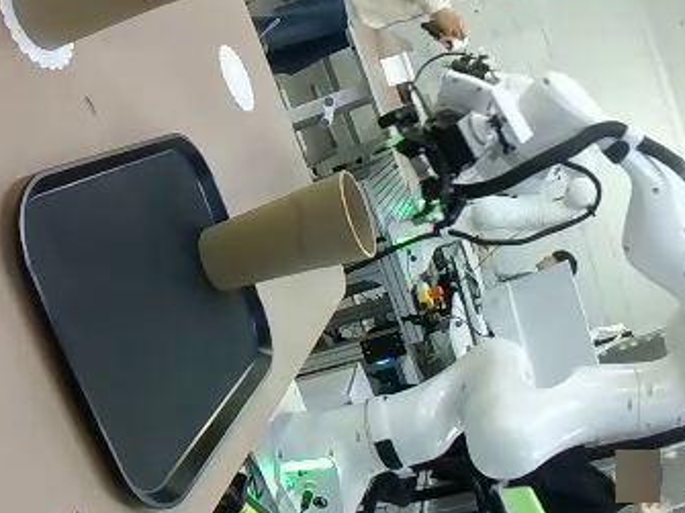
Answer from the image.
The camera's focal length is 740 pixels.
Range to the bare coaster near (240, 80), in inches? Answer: 38.6 in
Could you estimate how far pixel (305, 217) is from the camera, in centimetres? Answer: 66.7 cm
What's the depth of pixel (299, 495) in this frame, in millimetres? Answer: 1036 mm
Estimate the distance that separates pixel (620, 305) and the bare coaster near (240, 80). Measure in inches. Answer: 172.6 in
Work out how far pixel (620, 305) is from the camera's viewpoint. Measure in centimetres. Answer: 482.0 cm
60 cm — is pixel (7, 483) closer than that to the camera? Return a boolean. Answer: true
